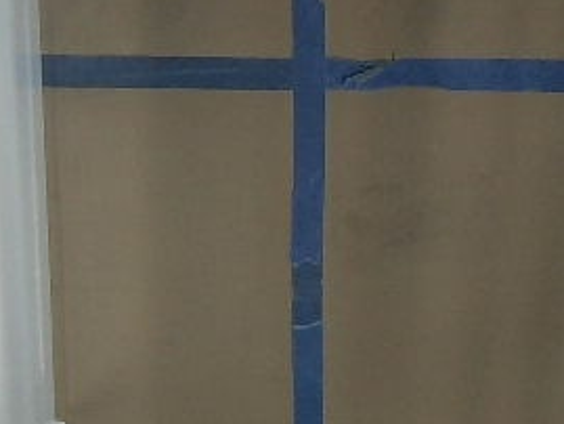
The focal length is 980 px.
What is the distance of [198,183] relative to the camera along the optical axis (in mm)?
313

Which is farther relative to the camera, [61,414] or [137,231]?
[61,414]

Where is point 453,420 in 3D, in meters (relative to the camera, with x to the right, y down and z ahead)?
(0.059, 0.071, 0.332)

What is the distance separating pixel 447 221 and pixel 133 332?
111mm

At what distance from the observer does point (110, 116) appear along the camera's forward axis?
30.8 cm

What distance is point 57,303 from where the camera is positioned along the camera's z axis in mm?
329

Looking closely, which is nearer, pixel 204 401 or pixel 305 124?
pixel 305 124

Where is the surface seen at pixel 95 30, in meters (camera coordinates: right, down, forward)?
(-0.056, -0.055, 0.300)

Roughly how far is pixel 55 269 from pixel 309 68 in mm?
107

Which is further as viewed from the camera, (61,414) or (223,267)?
(61,414)

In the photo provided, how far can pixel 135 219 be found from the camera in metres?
0.318

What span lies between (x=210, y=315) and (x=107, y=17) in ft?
0.333

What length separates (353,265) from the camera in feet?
1.040

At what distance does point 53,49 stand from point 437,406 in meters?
0.171

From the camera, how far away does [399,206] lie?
309 mm

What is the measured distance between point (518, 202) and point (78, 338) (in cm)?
15.2

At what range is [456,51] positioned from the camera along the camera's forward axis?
0.292m

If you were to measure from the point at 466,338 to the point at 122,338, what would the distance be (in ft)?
0.377

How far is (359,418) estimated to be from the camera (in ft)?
1.098

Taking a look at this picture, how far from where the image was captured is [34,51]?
0.987 ft

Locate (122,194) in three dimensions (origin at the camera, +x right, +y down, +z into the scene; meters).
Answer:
(-0.051, -0.006, 0.316)
